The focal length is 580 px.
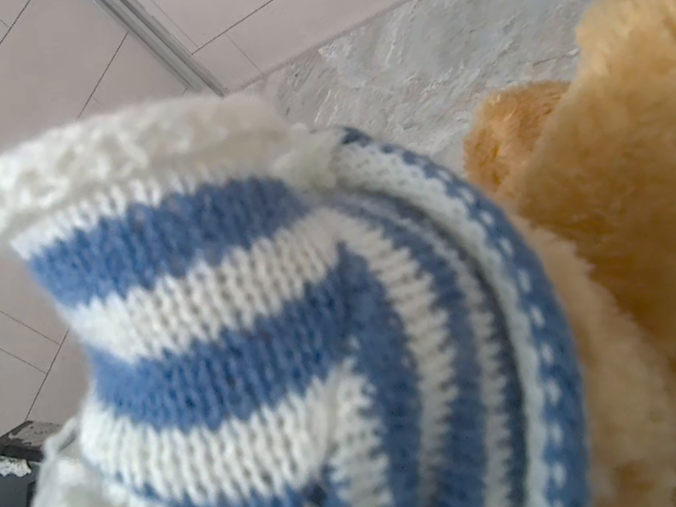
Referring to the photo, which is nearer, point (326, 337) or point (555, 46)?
point (326, 337)

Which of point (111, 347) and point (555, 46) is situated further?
point (555, 46)

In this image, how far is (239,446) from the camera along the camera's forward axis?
6.4 centimetres

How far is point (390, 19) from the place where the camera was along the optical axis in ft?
2.200

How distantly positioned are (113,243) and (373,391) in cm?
3.3

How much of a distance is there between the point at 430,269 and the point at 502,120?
0.097 meters

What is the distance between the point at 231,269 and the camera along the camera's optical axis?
62mm

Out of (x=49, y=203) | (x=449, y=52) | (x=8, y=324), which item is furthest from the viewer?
(x=8, y=324)

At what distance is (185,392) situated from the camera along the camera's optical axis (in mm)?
63

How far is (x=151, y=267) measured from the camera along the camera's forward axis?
0.060m

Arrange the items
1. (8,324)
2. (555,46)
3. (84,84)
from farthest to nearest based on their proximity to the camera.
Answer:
(84,84), (8,324), (555,46)

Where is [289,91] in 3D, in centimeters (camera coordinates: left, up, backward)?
(6.9, 19.4, -74.0)

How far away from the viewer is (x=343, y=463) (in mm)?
66

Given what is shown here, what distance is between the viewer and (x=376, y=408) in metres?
0.067

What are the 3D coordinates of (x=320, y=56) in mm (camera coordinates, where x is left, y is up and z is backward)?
(29, 234, -734)

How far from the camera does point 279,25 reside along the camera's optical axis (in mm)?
778

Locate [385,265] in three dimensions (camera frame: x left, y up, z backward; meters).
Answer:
(-0.005, -0.001, -0.072)

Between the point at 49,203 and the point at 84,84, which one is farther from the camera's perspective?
the point at 84,84

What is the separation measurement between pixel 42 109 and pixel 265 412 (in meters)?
0.781

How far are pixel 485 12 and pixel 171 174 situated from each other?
56.5 cm

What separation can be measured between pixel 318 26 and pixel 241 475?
2.519ft

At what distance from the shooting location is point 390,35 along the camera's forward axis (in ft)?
2.143

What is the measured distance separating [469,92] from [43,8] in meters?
0.581
